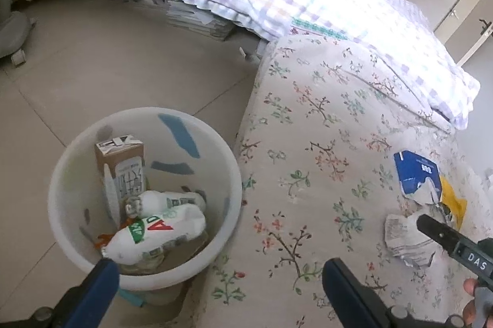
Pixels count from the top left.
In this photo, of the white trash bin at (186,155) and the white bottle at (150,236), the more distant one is the white trash bin.
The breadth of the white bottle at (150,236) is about 4cm.
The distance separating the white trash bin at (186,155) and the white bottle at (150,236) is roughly 11cm.
